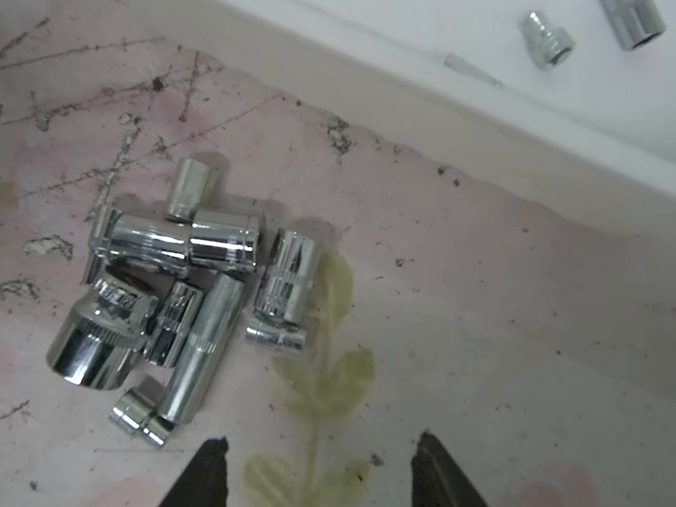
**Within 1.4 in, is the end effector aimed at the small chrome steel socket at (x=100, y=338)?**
nope

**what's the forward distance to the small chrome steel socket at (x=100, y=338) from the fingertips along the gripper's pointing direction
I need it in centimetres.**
Approx. 3.1 cm.

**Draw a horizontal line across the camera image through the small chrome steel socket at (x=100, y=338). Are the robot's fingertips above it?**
Nope.

